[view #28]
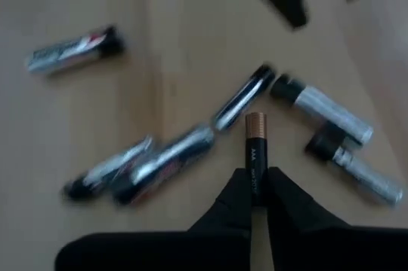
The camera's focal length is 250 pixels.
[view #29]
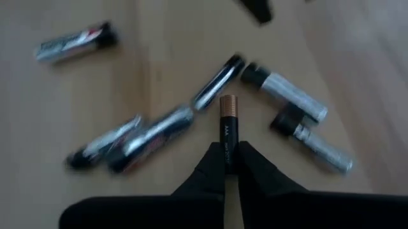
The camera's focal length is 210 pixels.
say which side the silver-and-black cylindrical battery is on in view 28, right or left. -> left
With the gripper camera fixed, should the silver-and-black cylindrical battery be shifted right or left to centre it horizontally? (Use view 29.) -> right
